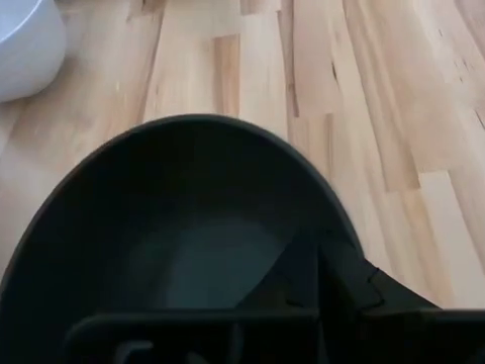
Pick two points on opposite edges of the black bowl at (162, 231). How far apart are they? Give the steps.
True size ≈ 14.8 cm
Edges: (6, 272), (320, 175)
Size in pixels = √((320 - 6)² + (272 - 175)²) = 329 px
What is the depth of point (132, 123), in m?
0.303
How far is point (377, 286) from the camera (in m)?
0.066
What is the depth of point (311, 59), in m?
0.319
